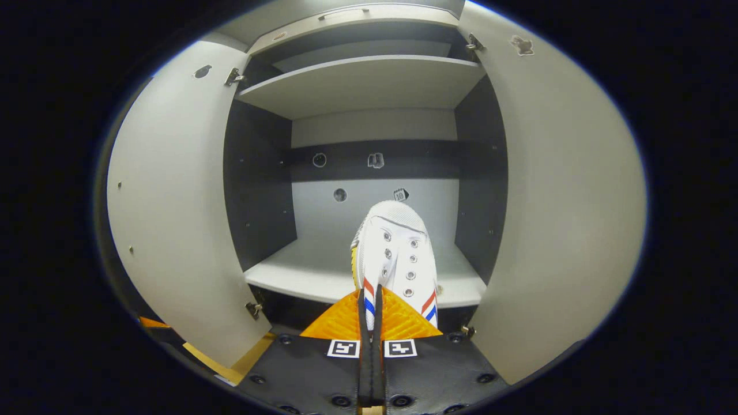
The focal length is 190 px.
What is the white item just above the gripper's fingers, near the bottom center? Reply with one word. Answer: Shoe
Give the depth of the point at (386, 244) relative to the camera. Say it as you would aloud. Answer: sixteen centimetres
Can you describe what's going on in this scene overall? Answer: A wide fisheye view looks into a cabinet with its two pale doors swung open and its shelves bare. In front of it, a gripper with orange fingers and black-and-white square markers holds a white shoe with red and blue stripes.
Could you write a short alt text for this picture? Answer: A gripper with orange fingers holds a white sneaker in front of an open, empty cabinet.
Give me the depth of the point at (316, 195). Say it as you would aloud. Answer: fifty-two centimetres
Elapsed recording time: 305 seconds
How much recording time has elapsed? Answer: The elapsed recording time is 305 seconds.
